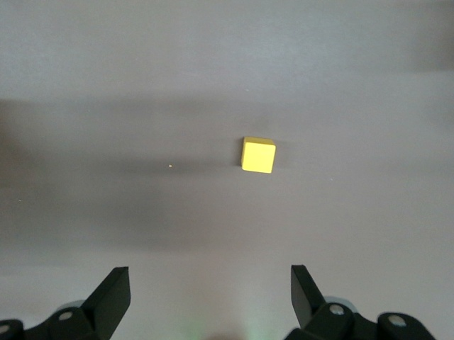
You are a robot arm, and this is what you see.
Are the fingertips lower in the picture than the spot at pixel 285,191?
Yes.
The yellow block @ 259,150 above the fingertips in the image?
Yes.
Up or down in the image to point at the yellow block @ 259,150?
Shift up, then it points at the yellow block @ 259,150.
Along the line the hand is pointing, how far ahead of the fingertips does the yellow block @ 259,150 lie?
The yellow block @ 259,150 is 11.5in ahead.
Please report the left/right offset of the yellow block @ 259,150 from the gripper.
Roughly 2.5in to the right.
